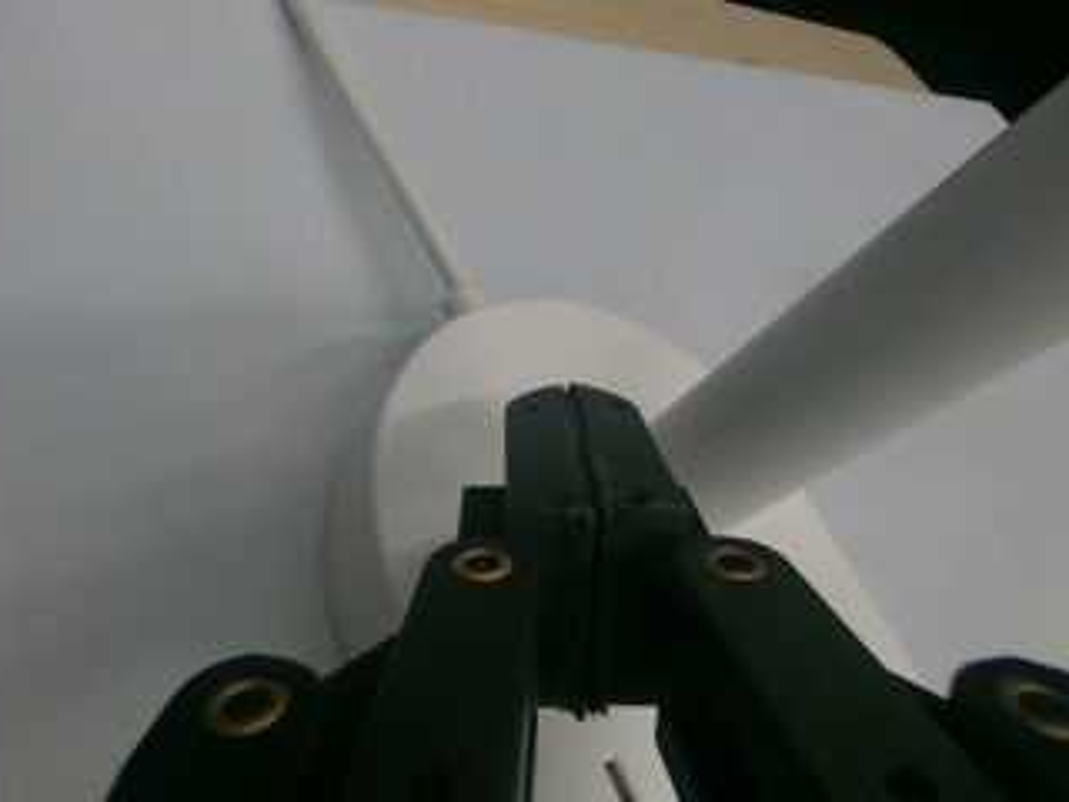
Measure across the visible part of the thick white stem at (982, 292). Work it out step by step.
True size ≈ 2.0 cm
Endpoints: (913, 206), (1031, 352)
Size in pixels = √((1031 − 913)² + (352 − 206)²) = 188 px
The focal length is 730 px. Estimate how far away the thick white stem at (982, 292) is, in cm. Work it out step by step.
Distance from the camera = focal length × true size ÷ size in pixels = 730 × 2.0 ÷ 188 = 7.8 cm
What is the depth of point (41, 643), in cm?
10.8
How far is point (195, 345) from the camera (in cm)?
14.5
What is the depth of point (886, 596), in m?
0.20
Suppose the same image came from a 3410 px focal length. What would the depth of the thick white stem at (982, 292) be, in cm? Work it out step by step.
Distance from the camera = focal length × true size ÷ size in pixels = 3410 × 2.0 ÷ 188 = 36.3 cm
